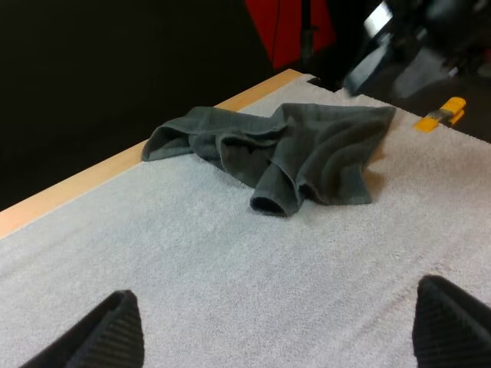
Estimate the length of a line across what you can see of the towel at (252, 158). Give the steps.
Actual size ≈ 32.1 cm
Edges: (142, 155), (367, 162)
Size in the image = √((367 - 142)² + (162 - 155)²) = 225 px
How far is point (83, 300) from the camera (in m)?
0.49
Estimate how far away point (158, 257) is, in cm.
53.2
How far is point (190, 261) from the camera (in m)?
0.52
